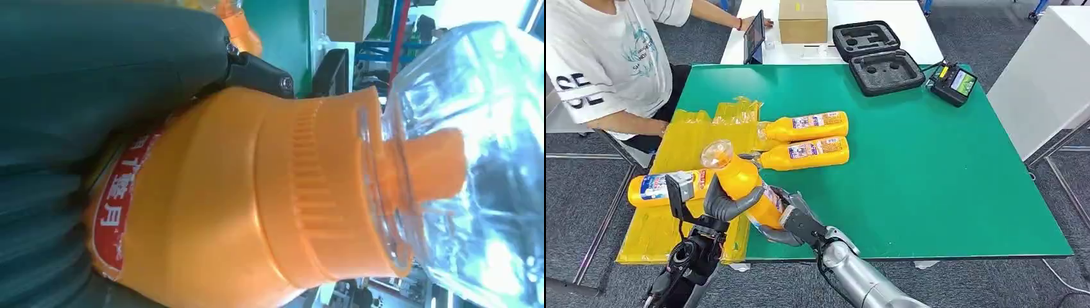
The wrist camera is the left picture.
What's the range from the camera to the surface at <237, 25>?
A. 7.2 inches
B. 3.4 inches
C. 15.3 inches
C
